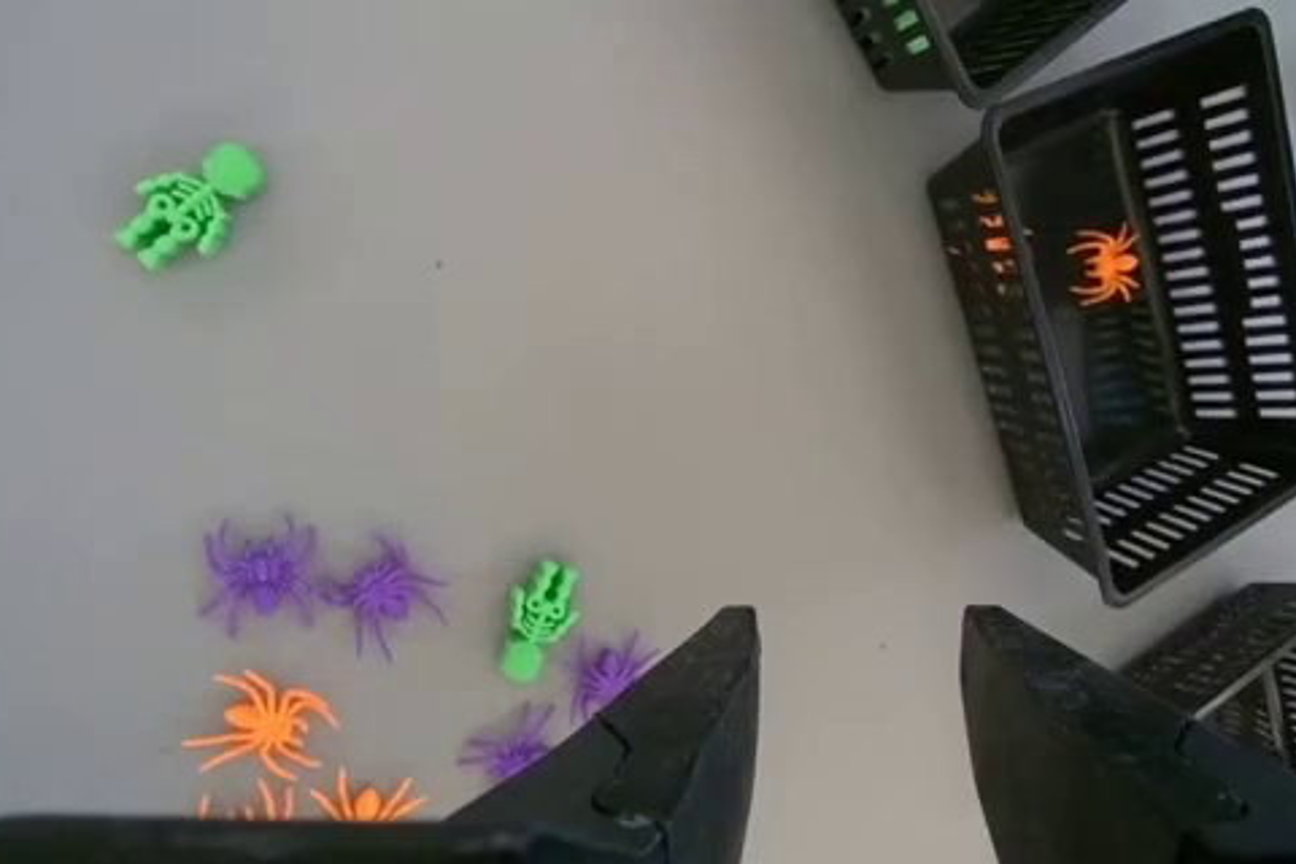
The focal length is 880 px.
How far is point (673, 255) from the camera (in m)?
0.255
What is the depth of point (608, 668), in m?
0.268
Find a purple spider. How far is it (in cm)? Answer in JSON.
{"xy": [260, 571], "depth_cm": 22.5}
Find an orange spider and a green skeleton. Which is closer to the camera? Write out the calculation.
Orange spider: at (265, 719), depth: about 23.1 cm
Green skeleton: at (182, 217), depth: about 20.1 cm
Comparison: 20.1 < 23.1
Answer: green skeleton
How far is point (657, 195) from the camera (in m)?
0.251
